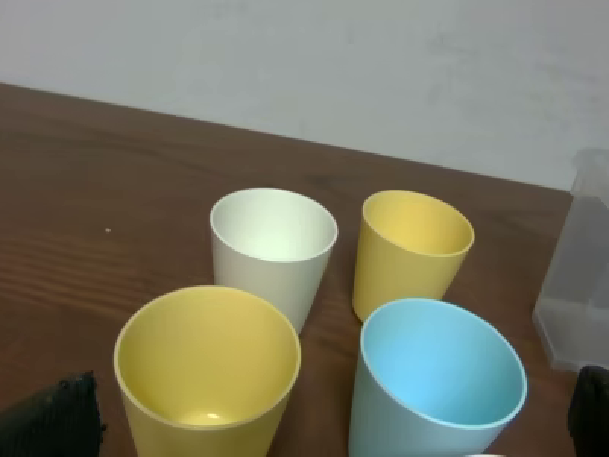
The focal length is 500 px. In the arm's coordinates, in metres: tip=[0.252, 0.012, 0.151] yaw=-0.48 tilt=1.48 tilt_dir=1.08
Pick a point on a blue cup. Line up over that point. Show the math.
Blue cup: at (441, 380)
Spot straight below the gripper: below the picture
Error right in the picture ≈ 0.088 m
Error up in the picture ≈ 0.123 m
Picture right, in the arm's axes = (cos(yaw), sin(yaw)) = (cos(-0.48), sin(-0.48)) = (0.887, -0.462)
Picture up, in the arm's axes = (-sin(yaw), cos(yaw)) = (0.462, 0.887)
Move = error right × picture right + error up × picture up = 0.088 × (0.887, -0.462) + 0.123 × (0.462, 0.887) = (0.135, 0.068) m
Goal = tip + move = (0.252, 0.012) + (0.135, 0.068) = (0.387, 0.080) m
Distance to move = √(0.135² + 0.068²) = 0.151 m
Lined up before the move (within 0.02 m)? 0.151 ≥ 0.02, so no
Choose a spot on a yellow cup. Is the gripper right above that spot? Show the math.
Yellow cup: at (415, 233)
Spot straight below the gripper: below the picture
Error right in the picture ≈ 0.086 m
Error up in the picture ≈ 0.238 m
Picture right, in the arm's axes = (cos(yaw), sin(yaw)) = (cos(-0.48), sin(-0.48)) = (0.887, -0.462)
Picture up, in the arm's axes = (-sin(yaw), cos(yaw)) = (0.462, 0.887)
Move = error right × picture right + error up × picture up = 0.086 × (0.887, -0.462) + 0.238 × (0.462, 0.887) = (0.186, 0.171) m
Goal = tip + move = (0.252, 0.012) + (0.186, 0.171) = (0.438, 0.183) m
Distance to move = √(0.186² + 0.171²) = 0.253 m
Lined up (within 0.02 m)? 0.253 ≥ 0.02, so no
